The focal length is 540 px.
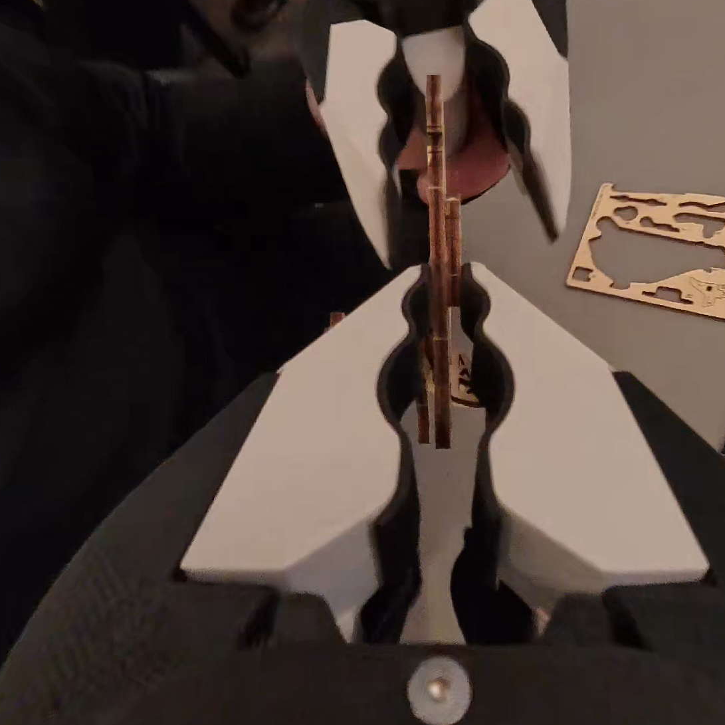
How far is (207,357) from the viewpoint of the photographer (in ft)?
1.258

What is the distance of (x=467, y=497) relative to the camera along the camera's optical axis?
1.211ft

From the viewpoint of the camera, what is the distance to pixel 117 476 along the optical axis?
33.3cm

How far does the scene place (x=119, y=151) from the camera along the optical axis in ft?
1.277

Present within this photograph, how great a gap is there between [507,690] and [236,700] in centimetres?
2.5

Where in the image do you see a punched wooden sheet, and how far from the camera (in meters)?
[707, 262], 0.330 meters

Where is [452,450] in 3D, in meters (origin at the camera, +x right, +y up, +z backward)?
(0.068, -0.062, -0.384)

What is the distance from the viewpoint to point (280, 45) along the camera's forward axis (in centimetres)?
189.1

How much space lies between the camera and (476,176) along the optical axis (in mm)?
232

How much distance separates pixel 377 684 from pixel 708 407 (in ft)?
1.088

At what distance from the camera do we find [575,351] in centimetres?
9.5

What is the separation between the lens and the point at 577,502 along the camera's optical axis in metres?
0.069

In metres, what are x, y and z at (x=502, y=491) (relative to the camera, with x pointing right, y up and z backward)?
(0.020, -0.017, -0.072)

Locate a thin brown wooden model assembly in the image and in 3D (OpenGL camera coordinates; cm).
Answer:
[434, 165], at (1.9, 5.0, -12.9)
